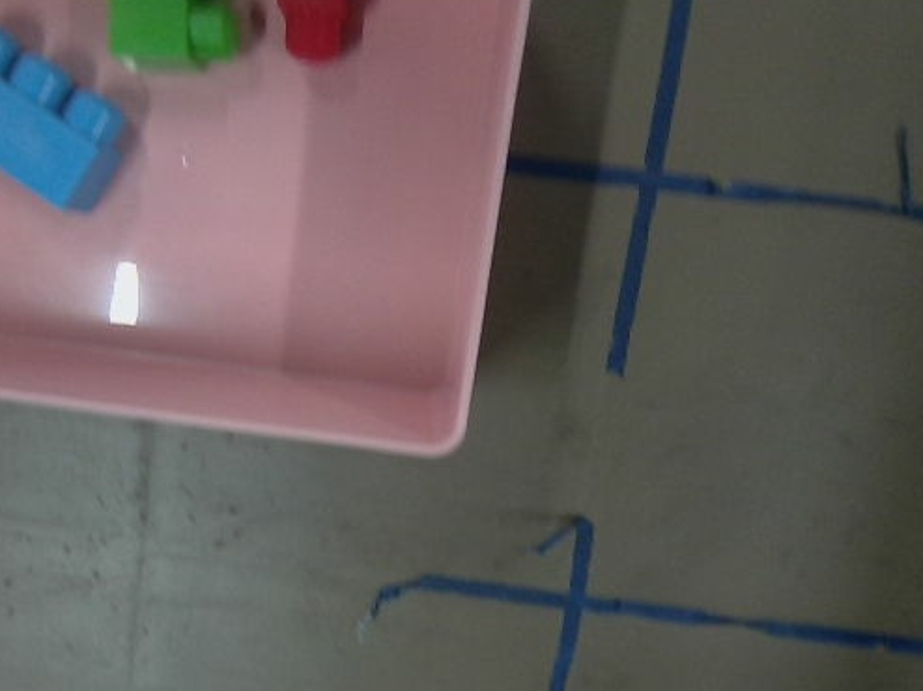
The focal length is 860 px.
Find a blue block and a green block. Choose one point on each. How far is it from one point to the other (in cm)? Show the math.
Blue block: pixel (2, 103), depth ≈ 42.2 cm
Green block: pixel (169, 19), depth ≈ 41.0 cm
Difference in the image plane ≈ 9.2 cm
Depth difference = 42.2 - 41.0 = 1.2 cm
Total distance = √(difference in the image plane² + depth difference²) = √(9.2² + 1.2²) = 9.3 cm
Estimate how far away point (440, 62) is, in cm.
43.7
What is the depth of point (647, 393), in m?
0.469
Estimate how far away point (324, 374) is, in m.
0.471
